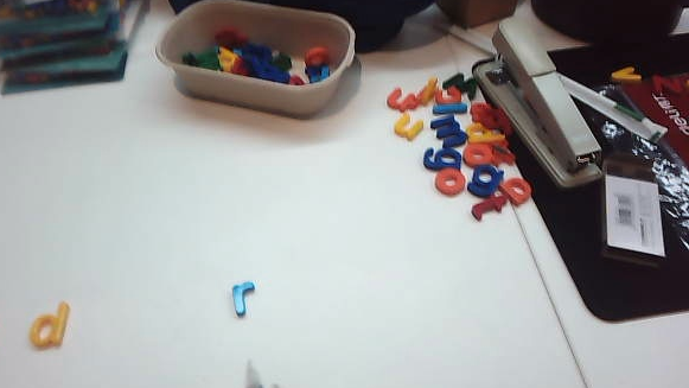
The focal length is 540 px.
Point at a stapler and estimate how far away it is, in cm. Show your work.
Position in the image: (518, 81)
Edges: (492, 41), (594, 181)
Apparent size = sqrt((594 - 492)^2 + (181 - 41)^2) = 173 px
Actual size ≈ 15.4 cm
Depth = focal length * actual size / apparent size = 540 * 15.4 / 173 = 48.1 cm
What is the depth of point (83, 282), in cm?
41.8
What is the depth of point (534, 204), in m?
0.436
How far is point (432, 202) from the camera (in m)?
0.445
